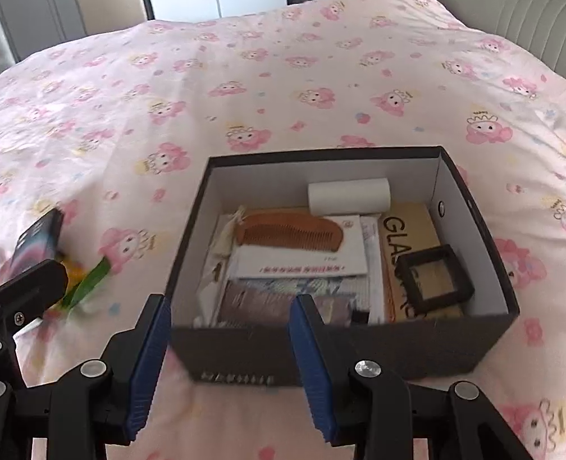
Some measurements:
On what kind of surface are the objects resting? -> Pink patterned fabric
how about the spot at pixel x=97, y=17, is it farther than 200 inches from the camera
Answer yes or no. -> No
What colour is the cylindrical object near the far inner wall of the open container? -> White
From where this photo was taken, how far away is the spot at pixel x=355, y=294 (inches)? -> 13.5 inches
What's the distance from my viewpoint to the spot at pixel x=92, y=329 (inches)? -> 13.6 inches
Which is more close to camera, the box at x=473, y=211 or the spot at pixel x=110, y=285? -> The box at x=473, y=211
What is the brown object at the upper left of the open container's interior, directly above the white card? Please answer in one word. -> Comb
